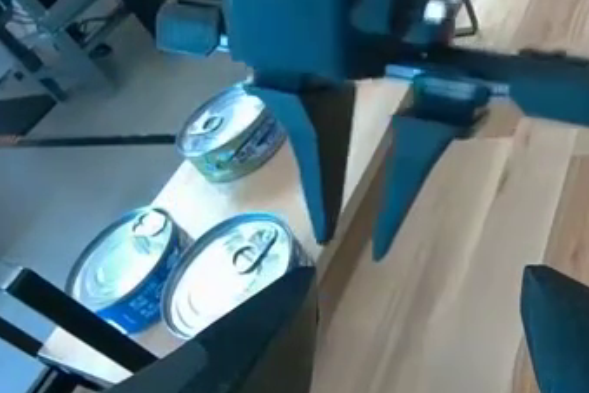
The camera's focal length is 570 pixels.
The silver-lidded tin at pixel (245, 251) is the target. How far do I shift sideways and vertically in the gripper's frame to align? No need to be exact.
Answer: left by 9 centimetres, then down by 9 centimetres
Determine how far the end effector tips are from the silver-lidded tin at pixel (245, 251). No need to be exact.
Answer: 23 centimetres
